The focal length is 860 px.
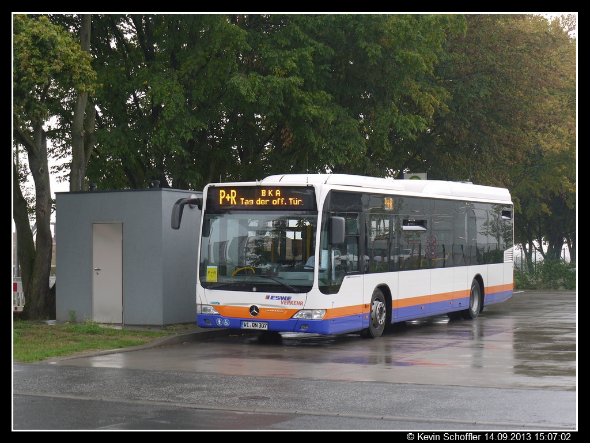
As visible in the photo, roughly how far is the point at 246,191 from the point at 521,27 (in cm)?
2705

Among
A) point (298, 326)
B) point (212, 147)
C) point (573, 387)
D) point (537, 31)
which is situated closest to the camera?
point (573, 387)

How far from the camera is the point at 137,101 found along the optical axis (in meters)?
24.5

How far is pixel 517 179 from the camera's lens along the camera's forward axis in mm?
44688

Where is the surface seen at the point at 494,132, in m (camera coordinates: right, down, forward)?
(6.86, -3.06, 29.67)

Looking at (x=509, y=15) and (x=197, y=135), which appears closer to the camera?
(x=197, y=135)

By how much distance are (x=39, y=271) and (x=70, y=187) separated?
85.8 inches

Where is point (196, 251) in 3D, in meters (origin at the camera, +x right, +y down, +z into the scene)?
(-2.15, 0.66, 18.83)

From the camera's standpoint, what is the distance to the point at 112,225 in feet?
60.9

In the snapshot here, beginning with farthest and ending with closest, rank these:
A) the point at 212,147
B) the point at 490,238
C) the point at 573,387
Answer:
the point at 212,147 > the point at 490,238 > the point at 573,387

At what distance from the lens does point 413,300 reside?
59.9 ft

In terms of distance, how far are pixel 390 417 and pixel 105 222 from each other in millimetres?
11304

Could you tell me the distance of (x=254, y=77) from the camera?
21.8 meters

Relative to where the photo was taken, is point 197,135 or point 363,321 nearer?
point 363,321

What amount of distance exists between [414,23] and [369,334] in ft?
34.2

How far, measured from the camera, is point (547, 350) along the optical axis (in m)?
14.9

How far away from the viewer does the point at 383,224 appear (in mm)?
17297

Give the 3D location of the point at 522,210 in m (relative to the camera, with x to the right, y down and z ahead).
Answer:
(13.40, -0.63, 50.94)

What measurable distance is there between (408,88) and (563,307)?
8075mm

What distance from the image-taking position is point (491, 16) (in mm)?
30781

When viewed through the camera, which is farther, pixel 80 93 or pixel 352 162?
pixel 352 162

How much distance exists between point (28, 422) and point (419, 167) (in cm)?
2393

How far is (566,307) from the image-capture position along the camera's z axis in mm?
25766
